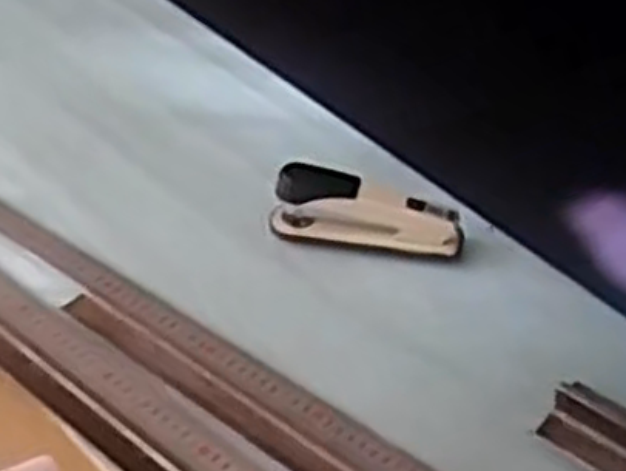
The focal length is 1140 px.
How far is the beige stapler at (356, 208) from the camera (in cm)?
89.5
